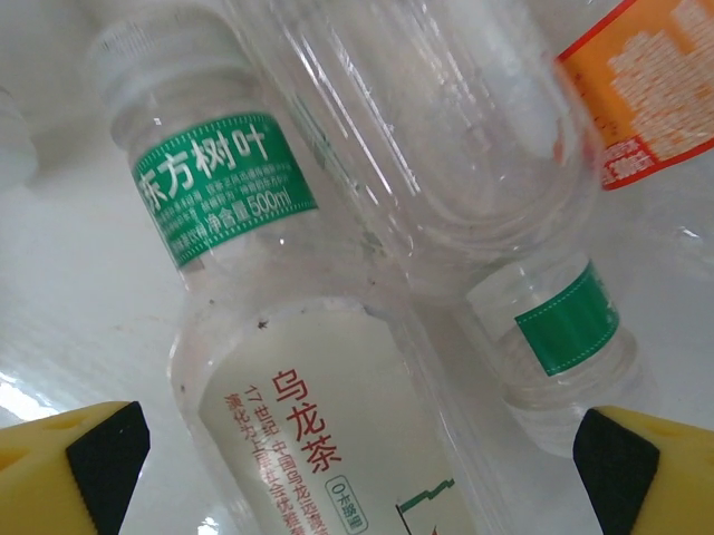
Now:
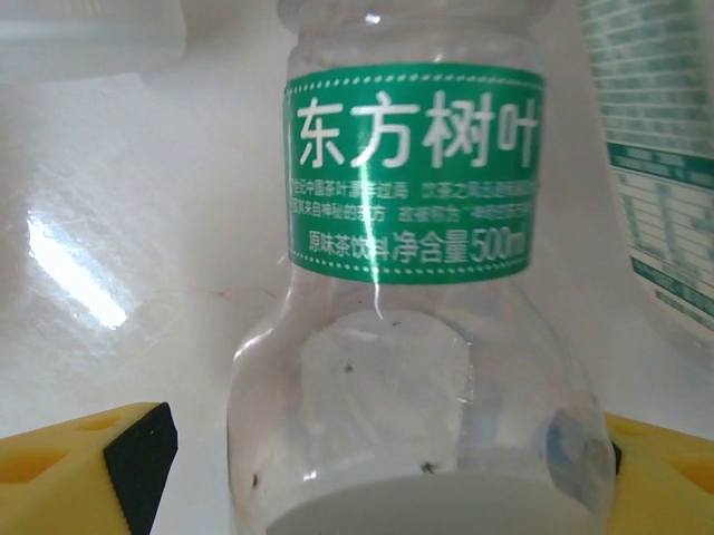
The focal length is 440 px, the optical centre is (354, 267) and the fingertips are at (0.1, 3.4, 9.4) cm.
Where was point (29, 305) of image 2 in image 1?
out of view
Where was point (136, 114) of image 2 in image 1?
[36, 216]
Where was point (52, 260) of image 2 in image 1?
out of view
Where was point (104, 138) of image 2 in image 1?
[19, 236]
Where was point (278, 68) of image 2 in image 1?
[122, 172]
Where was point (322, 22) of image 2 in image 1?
[136, 137]
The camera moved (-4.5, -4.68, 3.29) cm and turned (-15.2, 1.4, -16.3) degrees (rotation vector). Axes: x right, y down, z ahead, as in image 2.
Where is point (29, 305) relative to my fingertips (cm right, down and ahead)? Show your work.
Same point in image 1: out of view, so can't triangulate
Estimated depth ≈ 10.5 cm
Right of the camera = (x − centre x) × depth ÷ focal length = (29 − 354) × 10.5 ÷ 440 = -7.8 cm
Down from the camera = (y − centre y) × depth ÷ focal length = (305 − 267) × 10.5 ÷ 440 = 0.9 cm
From the fingertips = (right, down, depth) − fingertips = (-7.8, 0.9, 10.5) − (0.1, 3.4, 9.4) = (-7.9, -2.5, 1.1) cm
Between the fingers? no
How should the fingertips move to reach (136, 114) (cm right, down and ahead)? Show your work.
Same point in image 1: (36, 216)
Lens distortion: small
Corrected for the turn = (36, 216) rotated by (15.2, -1.4, 16.3) degrees = (34, -13)
Parallax in y = -13 − 114 = -127 px
Pixels from centre = -13 − 267 = -280 px
Depth = (focal length × move down − pixels from centre × move ahead) ÷ parallax = (440 × (-4.68) − (-280) × 3.29) ÷ (-127) = (-2059.2 − (-921.2)) ÷ (-127) = -1138 ÷ (-127) = 9.0 cm
Right of the camera = (x − centre x) × depth ÷ focal length = (136 − 354) × 9.0 ÷ 440 = -4.5 cm
Down from the camera = (y − centre y) × depth ÷ focal length = (114 − 267) × 9.0 ÷ 440 = -3.1 cm
From the fingertips = (right, down, depth) − fingertips = (-4.5, -3.1, 9.0) − (0.1, 3.4, 9.4) = (-4.6, -6.5, -0.4) cm
Between the fingers? no
